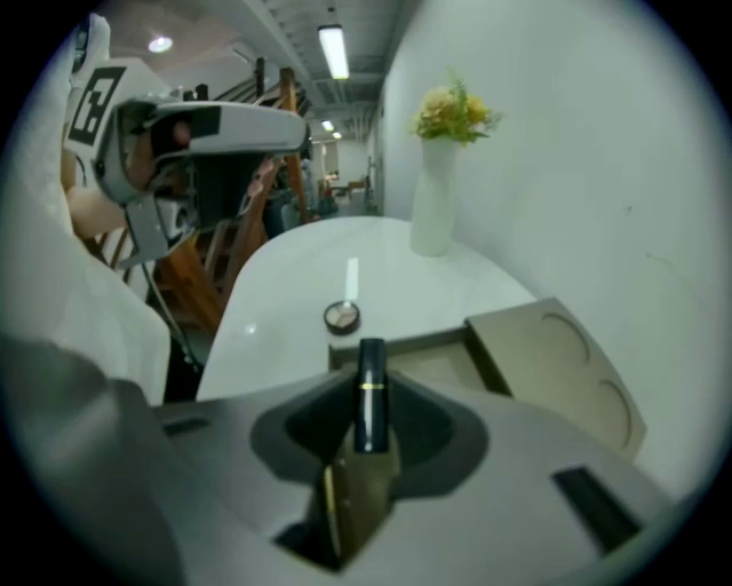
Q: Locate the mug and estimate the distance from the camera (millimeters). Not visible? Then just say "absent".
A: absent
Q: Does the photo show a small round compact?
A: Yes.
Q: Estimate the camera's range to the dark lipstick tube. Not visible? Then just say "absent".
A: 113 mm.
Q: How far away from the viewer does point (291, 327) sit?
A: 223 mm.
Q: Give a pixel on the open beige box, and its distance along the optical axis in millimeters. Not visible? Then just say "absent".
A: (451, 364), 174 mm
